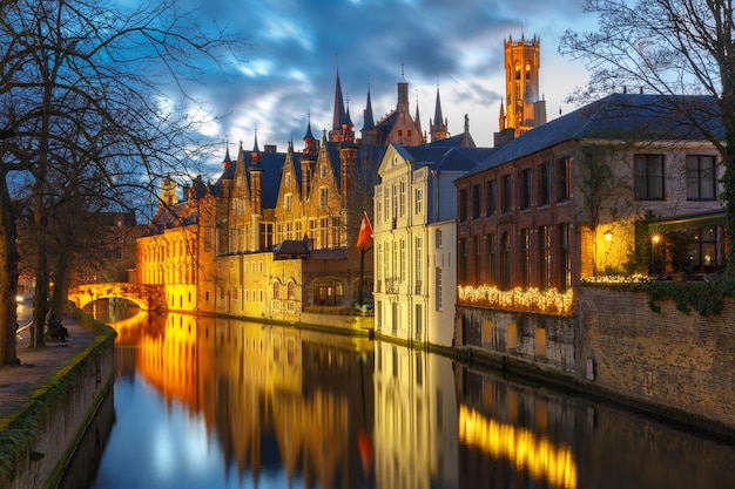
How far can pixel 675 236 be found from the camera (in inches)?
1118

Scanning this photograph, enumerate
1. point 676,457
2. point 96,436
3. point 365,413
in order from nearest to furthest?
1. point 676,457
2. point 96,436
3. point 365,413

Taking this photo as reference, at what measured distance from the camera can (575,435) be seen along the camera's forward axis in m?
21.2

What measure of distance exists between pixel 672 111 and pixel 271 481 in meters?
14.0

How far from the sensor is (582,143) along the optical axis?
98.0 feet

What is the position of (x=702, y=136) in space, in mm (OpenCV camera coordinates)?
(11324, -3649, 29547)

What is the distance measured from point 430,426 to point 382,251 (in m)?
29.9

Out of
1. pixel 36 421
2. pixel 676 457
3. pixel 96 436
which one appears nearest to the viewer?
pixel 36 421

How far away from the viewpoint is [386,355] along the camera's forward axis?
42.0 metres

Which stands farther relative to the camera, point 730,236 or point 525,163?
point 525,163

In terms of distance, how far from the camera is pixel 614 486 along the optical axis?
54.4 feet

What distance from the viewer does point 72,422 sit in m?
18.6

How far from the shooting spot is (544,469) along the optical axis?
1809cm

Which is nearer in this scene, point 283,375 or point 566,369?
point 566,369

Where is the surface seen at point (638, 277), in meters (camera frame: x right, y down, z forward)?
(7.80, 0.95, 25.20)

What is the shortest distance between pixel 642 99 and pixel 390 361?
15.7 meters

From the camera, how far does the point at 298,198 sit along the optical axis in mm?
78938

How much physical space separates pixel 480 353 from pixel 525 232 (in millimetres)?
5994

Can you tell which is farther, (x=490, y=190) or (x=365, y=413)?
(x=490, y=190)

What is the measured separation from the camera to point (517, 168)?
1398 inches

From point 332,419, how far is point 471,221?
57.9 ft

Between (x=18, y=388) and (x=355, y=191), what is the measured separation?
53.7 meters

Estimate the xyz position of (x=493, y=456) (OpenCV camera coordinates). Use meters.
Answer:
(2.82, 4.75, 19.55)
